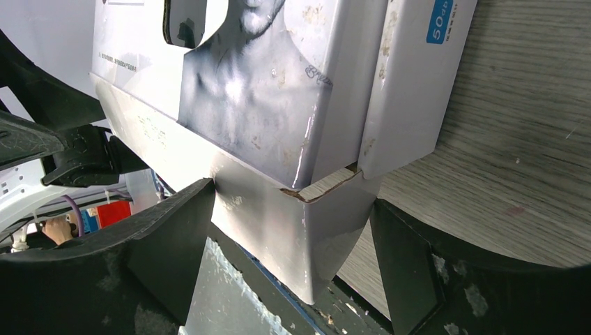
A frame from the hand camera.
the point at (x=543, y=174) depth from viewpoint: 12.4 cm.
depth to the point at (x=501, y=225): 14.1 cm.
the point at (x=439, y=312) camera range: 7.7 cm.
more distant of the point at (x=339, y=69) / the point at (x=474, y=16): The point at (x=474, y=16).
